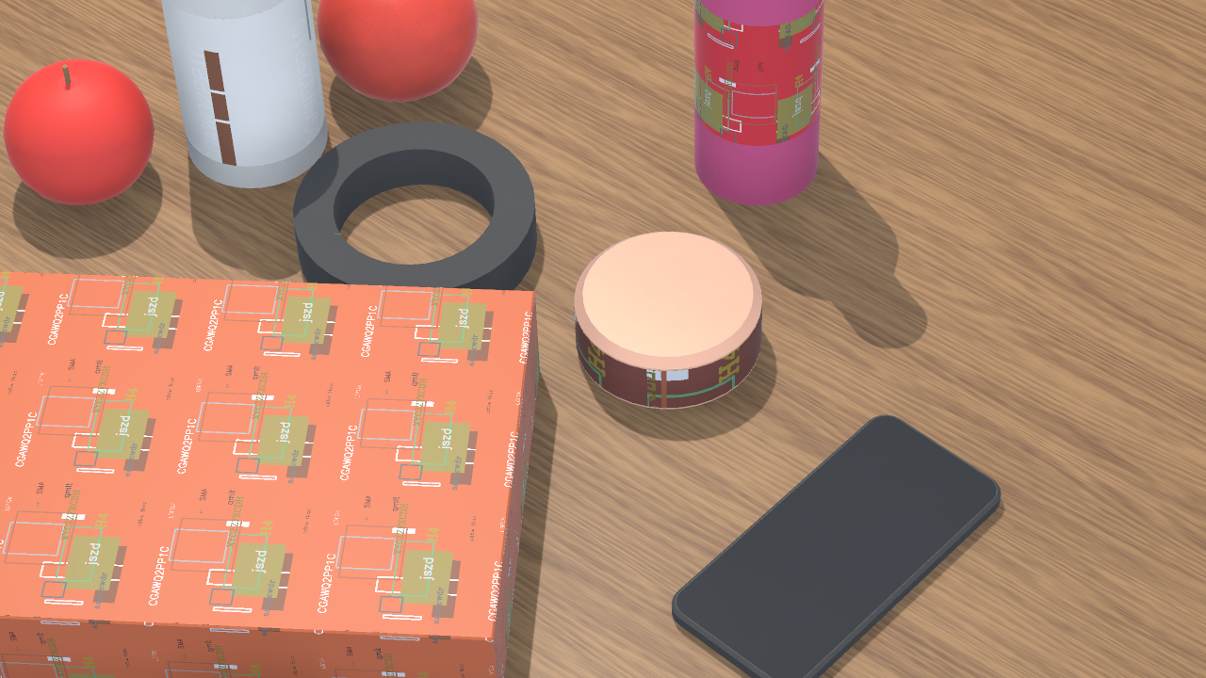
Question: How far back from the lens is pixel (95,493) (centimeters)? No need to be exact.
Answer: 125 centimetres

Question: Tell me how far into the scene the phone at (836,552) sits, measured from the camera. Measure in centimeters. No need to be exact.
Answer: 127 centimetres

Question: Can you estimate how far pixel (176,69) is from the phone at (836,552) (centimeters)? No need to be exact.
Answer: 40 centimetres

Question: Is pixel (235,564) less than 190 centimetres out from the lens?
Answer: Yes

Question: From the viewpoint of this shot, is pixel (202,460) under 200 centimetres away?
Answer: Yes

Question: What's the distance from my viewpoint to the can at (668,319) (centimeters)? No need to be exact.
Answer: 133 centimetres

Question: The can at (668,319) is how far from pixel (381,511) (centimeters)? No need to be exact.
Answer: 17 centimetres

Question: Estimate the distance from the camera to pixel (786,497). Measure in centimeters. No need to be exact.
Answer: 129 centimetres

